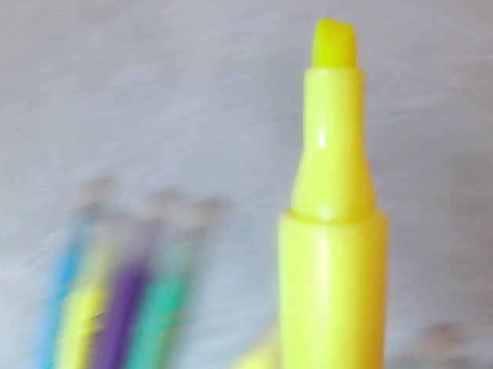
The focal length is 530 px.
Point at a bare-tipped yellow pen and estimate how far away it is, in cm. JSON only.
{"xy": [332, 231], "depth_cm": 6.4}
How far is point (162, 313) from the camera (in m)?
0.216
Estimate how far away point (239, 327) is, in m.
0.219
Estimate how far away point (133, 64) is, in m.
0.283
